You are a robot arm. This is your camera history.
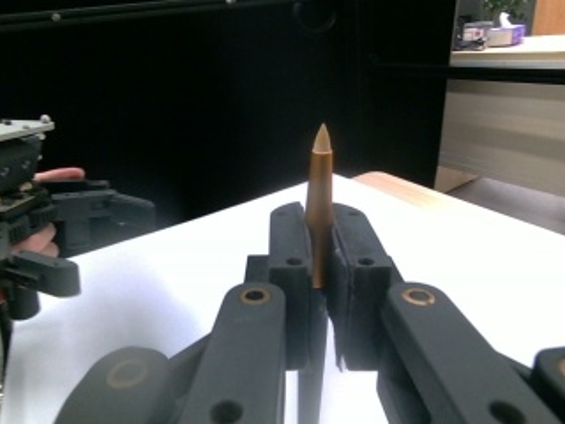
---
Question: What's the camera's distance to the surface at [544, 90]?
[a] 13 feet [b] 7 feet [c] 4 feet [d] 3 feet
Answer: [c] 4 feet

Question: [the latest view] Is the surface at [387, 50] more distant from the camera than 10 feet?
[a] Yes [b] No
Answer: [b] No

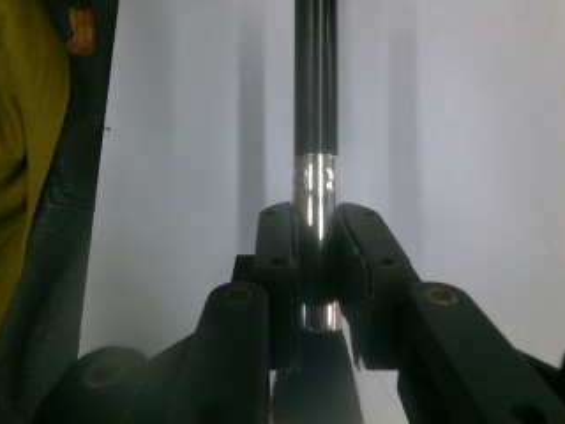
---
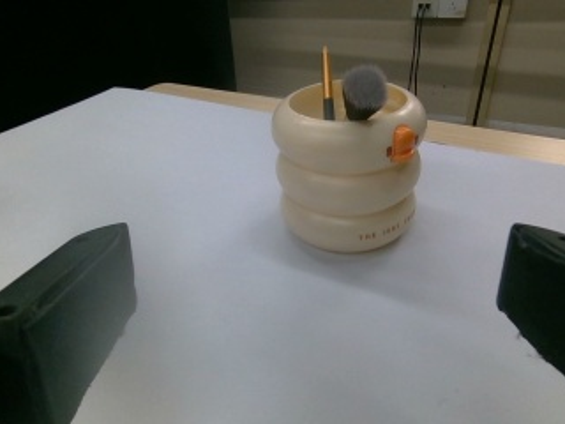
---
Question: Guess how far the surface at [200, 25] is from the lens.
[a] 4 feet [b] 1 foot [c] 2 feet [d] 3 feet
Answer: [a] 4 feet

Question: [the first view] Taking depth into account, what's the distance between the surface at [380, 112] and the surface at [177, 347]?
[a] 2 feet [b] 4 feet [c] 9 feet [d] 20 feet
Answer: [b] 4 feet

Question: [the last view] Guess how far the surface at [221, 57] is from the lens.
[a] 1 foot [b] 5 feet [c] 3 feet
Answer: [b] 5 feet

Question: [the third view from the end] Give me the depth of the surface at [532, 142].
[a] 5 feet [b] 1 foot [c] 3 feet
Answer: [a] 5 feet

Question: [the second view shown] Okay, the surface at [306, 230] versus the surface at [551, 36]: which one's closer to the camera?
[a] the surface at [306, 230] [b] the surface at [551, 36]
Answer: [a] the surface at [306, 230]

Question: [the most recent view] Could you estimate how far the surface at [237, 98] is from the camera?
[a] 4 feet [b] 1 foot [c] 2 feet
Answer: [c] 2 feet

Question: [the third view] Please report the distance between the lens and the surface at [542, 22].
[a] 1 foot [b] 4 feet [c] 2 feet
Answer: [b] 4 feet

